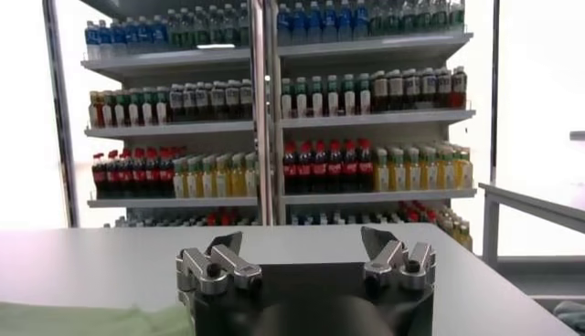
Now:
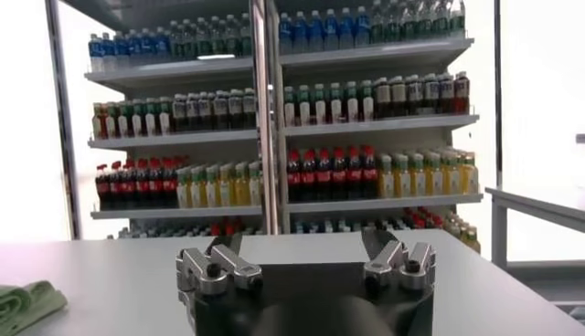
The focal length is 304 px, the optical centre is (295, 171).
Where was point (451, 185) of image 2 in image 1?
[445, 180]
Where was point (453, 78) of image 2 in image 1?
[451, 72]
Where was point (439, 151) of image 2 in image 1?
[435, 145]
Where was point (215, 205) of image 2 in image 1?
[211, 196]
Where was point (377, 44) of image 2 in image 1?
[375, 37]
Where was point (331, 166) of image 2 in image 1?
[327, 159]
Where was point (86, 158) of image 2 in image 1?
[83, 146]
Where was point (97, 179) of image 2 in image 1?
[94, 168]
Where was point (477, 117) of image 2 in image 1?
[474, 112]
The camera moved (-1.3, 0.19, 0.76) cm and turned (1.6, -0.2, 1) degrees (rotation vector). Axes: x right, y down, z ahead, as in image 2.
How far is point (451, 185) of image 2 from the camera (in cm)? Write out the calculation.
Same point in image 1: (445, 180)
Lens distortion: small
Corrected for the turn = (445, 180) rotated by (-1.6, 0.2, -1) degrees = (447, 186)
Disparity in x = 447 − 451 = -4 px, too small to triangulate
Estimated depth ≈ 135.5 cm
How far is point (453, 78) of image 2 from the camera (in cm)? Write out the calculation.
Same point in image 1: (451, 72)
Lens distortion: small
Corrected for the turn = (451, 72) rotated by (-1.6, 0.2, -1) degrees = (449, 78)
Disparity in x = 449 − 453 = -4 px, too small to triangulate
Estimated depth ≈ 135.1 cm
